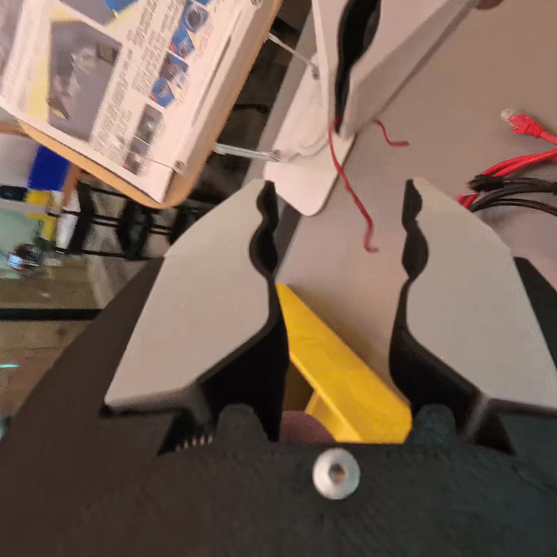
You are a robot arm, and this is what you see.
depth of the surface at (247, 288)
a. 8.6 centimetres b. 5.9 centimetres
a
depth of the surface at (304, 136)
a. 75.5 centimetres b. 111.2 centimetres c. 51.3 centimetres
c
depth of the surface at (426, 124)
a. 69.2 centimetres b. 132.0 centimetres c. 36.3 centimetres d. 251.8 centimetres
c
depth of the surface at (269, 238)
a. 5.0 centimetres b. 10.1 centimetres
b
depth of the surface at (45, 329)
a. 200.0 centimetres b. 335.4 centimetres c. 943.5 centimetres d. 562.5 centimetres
b
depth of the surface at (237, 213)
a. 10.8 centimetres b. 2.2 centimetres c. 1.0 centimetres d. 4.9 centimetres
a
